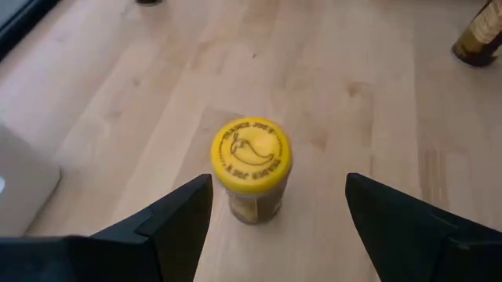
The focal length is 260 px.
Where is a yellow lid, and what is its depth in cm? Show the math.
Location: (252, 159)
Opposite edges: (211, 155), (291, 155)
Size in pixels = 291 - 211 = 80 px
Physical size ≈ 4.6 cm
Depth = focal length * physical size / size in pixels = 260 * 4.6 / 80 = 14.9 cm
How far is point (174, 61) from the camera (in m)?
0.33
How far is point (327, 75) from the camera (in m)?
0.31
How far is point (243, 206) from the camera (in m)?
0.18
